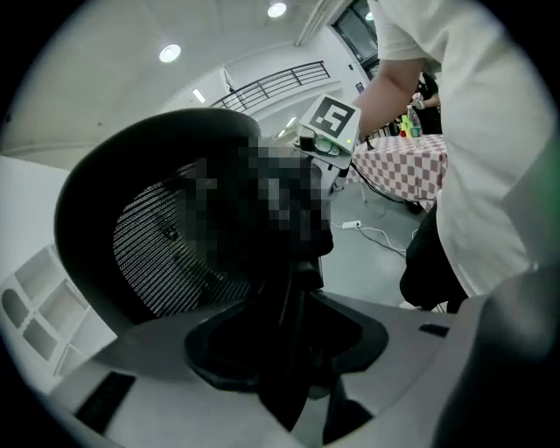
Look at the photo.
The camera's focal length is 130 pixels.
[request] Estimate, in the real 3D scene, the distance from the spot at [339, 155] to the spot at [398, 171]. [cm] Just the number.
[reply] 104.6
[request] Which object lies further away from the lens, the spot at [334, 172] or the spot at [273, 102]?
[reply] spot at [273, 102]
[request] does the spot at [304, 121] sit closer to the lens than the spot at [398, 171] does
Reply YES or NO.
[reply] YES
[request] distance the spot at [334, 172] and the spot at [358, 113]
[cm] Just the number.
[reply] 11.7
